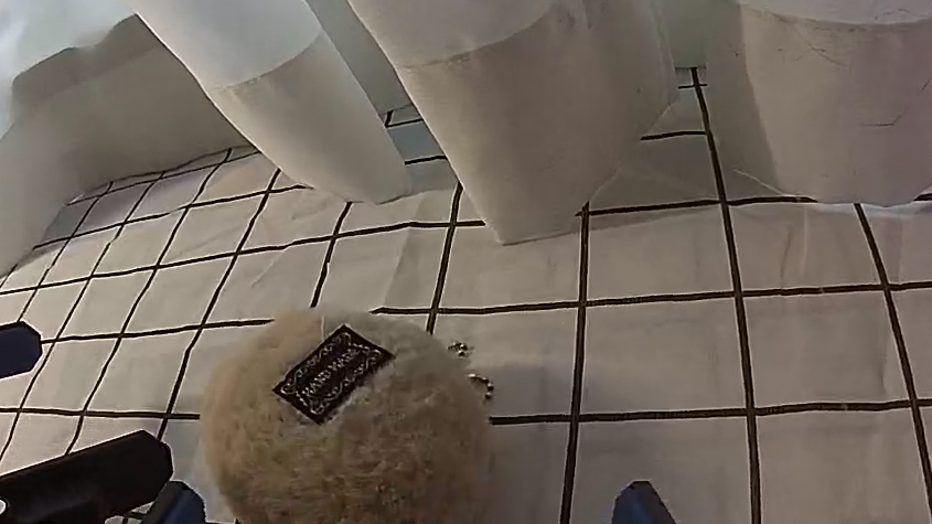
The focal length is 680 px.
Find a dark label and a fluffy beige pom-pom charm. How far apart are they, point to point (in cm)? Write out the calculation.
Dark label: pixel (334, 381), depth ≈ 15.4 cm
Fluffy beige pom-pom charm: pixel (345, 456), depth ≈ 14.2 cm
Difference in the image plane ≈ 1.6 cm
Depth difference = 15.4 − 14.2 = 1.2 cm
Straight-line distance = √(difference in the image plane² + depth difference²) = √(1.6² + 1.2²) = 2.0 cm
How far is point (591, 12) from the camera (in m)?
0.182
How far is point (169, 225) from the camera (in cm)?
31.1
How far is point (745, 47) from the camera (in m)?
0.163
